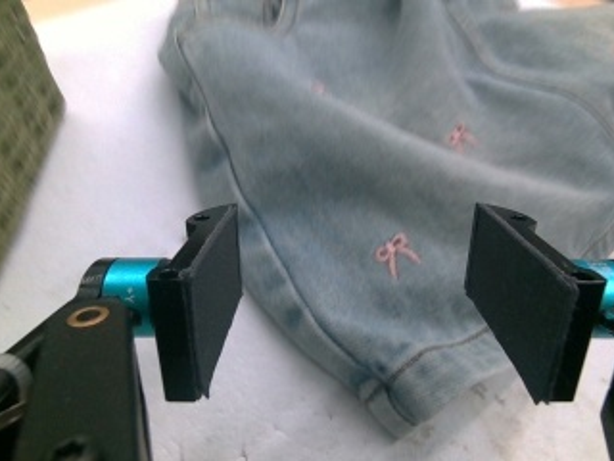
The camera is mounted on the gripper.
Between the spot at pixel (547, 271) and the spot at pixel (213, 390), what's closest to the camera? spot at pixel (547, 271)
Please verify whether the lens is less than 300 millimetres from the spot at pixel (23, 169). Yes.
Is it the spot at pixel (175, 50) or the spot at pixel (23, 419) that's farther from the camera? spot at pixel (175, 50)
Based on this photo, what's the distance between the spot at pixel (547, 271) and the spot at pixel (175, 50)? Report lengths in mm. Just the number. 216
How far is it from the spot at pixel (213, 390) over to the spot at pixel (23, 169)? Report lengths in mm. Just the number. 131
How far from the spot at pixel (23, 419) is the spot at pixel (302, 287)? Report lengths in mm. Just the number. 125
